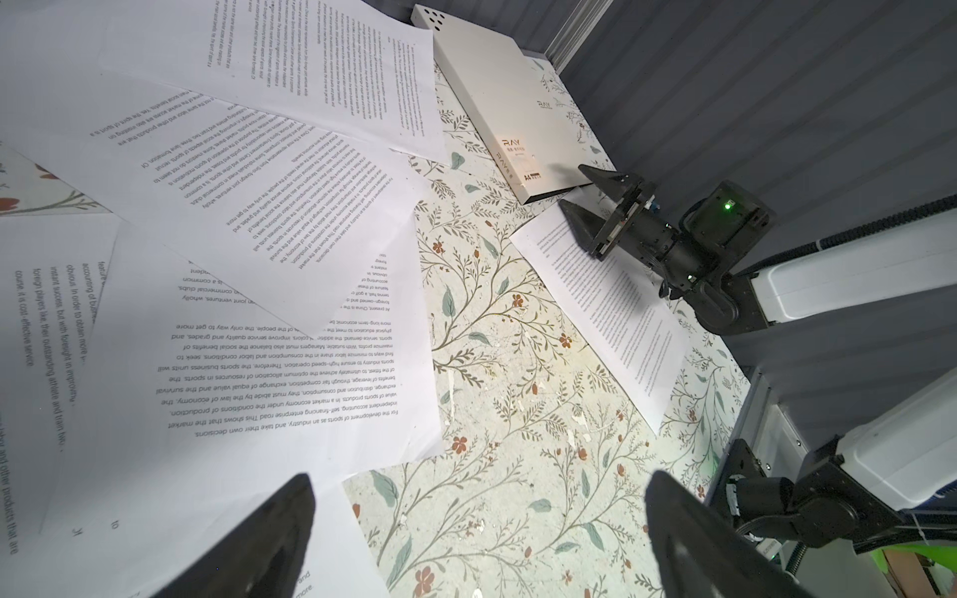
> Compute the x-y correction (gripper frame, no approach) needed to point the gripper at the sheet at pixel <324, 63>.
16.5 cm left; 13.9 cm up
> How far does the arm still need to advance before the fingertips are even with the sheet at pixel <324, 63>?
roughly 38.0 cm
